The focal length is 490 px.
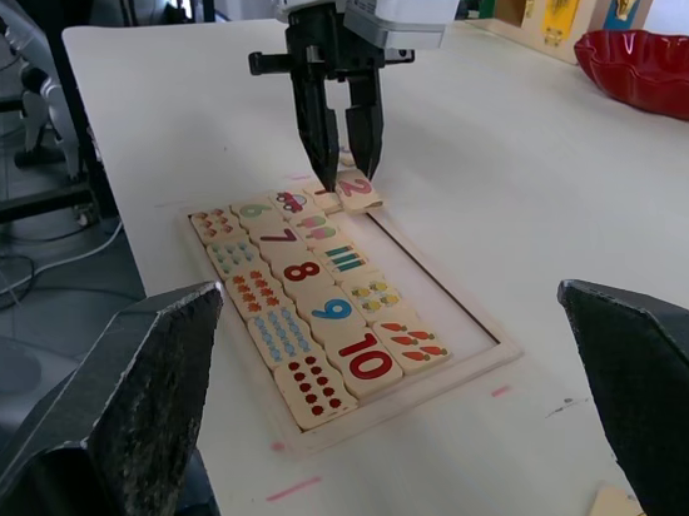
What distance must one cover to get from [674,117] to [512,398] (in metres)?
0.450

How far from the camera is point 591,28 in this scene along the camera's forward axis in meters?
0.620

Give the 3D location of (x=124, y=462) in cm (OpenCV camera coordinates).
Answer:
(-2.7, 2.6, 6.0)

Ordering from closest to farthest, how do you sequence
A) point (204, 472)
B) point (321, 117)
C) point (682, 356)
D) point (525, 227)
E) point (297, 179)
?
point (682, 356)
point (204, 472)
point (321, 117)
point (525, 227)
point (297, 179)

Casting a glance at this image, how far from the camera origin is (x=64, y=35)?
2.194 ft

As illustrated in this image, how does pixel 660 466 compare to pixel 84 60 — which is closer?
pixel 660 466

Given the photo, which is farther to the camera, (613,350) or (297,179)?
(297,179)

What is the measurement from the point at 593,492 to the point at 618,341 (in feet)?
0.484

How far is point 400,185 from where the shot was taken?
373 millimetres

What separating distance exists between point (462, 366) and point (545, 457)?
0.055 meters

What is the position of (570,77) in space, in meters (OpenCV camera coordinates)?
(0.284, -0.227, 0.609)

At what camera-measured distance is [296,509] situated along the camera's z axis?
18.2cm

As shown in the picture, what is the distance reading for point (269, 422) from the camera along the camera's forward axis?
0.210 metres

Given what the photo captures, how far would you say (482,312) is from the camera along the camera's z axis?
0.884 feet

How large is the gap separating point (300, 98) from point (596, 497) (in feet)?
0.848

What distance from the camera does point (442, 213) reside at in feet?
1.135

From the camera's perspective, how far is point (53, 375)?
393 millimetres

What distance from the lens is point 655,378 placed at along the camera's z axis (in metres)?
0.070

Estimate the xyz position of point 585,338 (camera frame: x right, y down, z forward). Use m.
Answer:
(0.045, 0.015, 0.091)

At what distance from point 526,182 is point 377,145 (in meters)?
0.134

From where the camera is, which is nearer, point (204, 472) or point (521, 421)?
point (204, 472)

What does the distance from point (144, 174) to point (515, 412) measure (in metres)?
0.313

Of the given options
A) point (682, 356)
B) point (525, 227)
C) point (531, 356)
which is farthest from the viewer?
point (525, 227)
